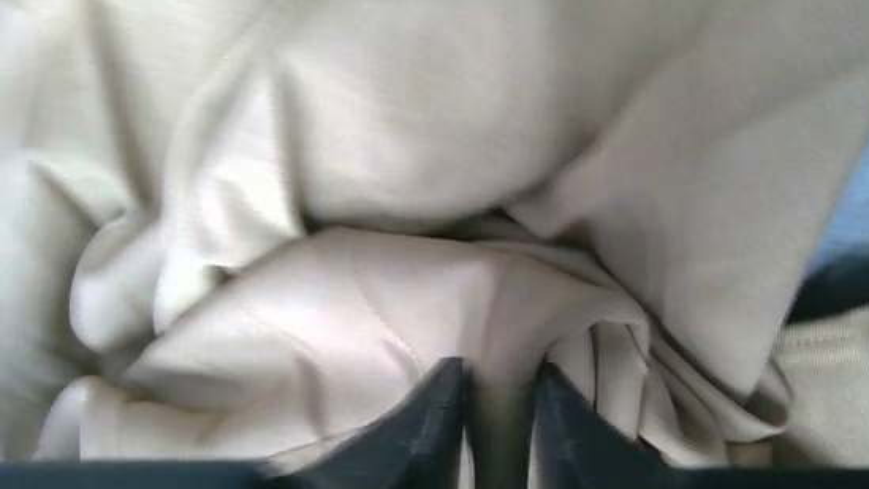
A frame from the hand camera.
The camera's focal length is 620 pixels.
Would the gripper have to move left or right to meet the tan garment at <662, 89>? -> right
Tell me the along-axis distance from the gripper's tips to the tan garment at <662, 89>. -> That'd be 5.3 cm.
